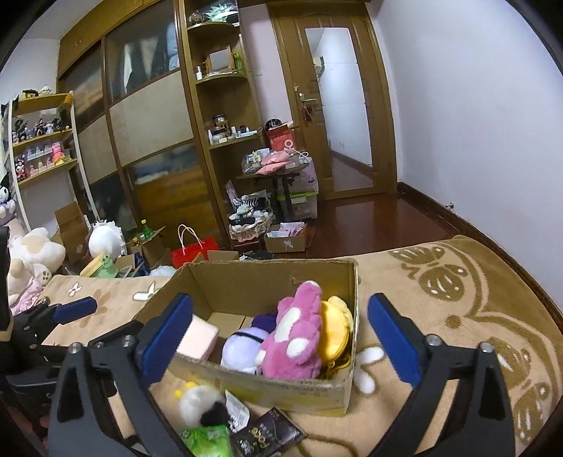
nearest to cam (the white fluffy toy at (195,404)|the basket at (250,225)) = The white fluffy toy.
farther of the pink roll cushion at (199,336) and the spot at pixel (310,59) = The spot at pixel (310,59).
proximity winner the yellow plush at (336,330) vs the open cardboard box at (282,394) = The open cardboard box.
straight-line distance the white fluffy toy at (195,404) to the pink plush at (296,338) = 5.6 inches.
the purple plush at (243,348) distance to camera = 8.6 inches.
